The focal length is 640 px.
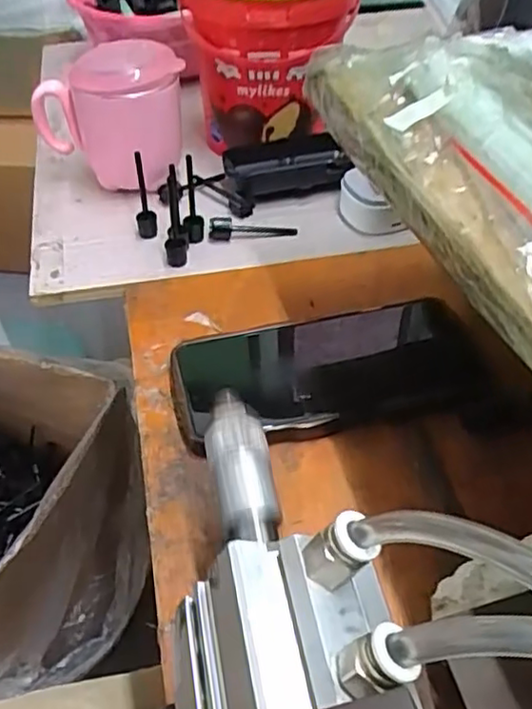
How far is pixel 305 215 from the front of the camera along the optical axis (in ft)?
1.62

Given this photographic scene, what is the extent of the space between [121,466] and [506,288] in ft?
1.98

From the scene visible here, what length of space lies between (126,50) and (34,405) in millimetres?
517

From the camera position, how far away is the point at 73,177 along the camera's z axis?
530mm

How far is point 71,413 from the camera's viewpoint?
810mm

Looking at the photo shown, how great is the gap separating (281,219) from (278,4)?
0.14 meters

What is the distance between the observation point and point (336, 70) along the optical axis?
0.32 m

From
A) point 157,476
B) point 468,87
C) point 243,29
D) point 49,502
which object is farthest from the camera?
point 49,502

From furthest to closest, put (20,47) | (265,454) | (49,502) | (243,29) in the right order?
(20,47) → (49,502) → (243,29) → (265,454)

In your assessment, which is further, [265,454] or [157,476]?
[157,476]

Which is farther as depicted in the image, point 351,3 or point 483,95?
point 351,3

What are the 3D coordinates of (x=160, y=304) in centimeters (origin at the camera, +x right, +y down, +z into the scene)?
(-6.8, -3.2, 41.0)

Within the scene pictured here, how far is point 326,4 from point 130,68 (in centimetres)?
14.7

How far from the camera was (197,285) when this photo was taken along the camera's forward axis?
426mm

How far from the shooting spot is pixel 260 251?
18.03 inches

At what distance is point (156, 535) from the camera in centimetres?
29.1

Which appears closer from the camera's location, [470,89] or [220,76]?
[470,89]

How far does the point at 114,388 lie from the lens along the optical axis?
73.0cm

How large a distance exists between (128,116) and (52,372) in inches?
14.24

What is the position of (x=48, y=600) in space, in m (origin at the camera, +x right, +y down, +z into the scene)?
(-0.219, 0.247, 0.620)

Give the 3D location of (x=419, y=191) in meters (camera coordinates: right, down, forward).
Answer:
(0.055, -0.059, 0.241)

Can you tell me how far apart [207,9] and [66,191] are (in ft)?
0.56

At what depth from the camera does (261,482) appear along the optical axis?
228 mm
